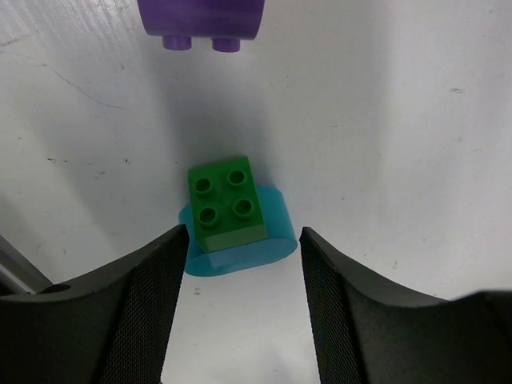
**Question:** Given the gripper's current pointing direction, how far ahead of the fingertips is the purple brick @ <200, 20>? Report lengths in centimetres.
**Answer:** About 0.8 centimetres, forward only.

